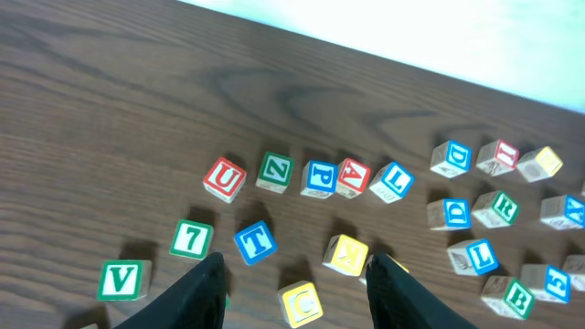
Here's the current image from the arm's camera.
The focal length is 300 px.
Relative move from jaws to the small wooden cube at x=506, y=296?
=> right: 21.7 cm, then down: 18.0 cm, then forward: 14.0 cm
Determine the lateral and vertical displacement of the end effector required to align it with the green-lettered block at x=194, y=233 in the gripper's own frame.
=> left: 8.7 cm, then down: 9.5 cm
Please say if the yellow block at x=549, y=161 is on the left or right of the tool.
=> right
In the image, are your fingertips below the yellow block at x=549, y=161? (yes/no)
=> yes
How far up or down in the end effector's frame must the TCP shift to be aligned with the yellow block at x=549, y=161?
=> down: 8.6 cm
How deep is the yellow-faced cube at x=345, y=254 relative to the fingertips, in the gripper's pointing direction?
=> 14.3 cm
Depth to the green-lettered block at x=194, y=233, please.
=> 25.8 cm
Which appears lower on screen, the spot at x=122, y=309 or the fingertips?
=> the spot at x=122, y=309
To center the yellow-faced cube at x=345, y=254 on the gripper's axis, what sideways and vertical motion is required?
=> right: 4.9 cm, then down: 12.6 cm
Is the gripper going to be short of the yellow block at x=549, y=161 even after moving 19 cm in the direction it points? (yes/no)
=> yes
